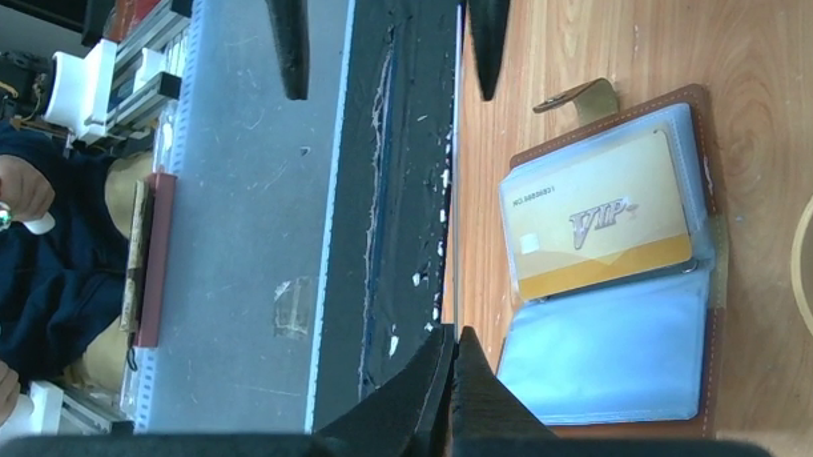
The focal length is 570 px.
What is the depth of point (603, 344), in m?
0.225
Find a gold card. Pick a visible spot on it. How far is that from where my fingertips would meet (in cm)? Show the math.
Where the fingertips would meet: at (453, 341), depth: about 14.9 cm
Gold card: at (592, 212), depth: about 24.9 cm
Forward = object depth - fingertip depth = 24.9 - 14.9 = 10.0 cm
Right of the fingertips: about 5.6 cm
Down from the fingertips: about -4.3 cm
Total distance = sqrt(forward^2 + right^2 + down^2) = sqrt(10.0^2 + 5.6^2 + (-4.3)^2) = 12.2 cm
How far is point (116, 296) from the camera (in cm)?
87.7
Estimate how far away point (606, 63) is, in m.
0.276
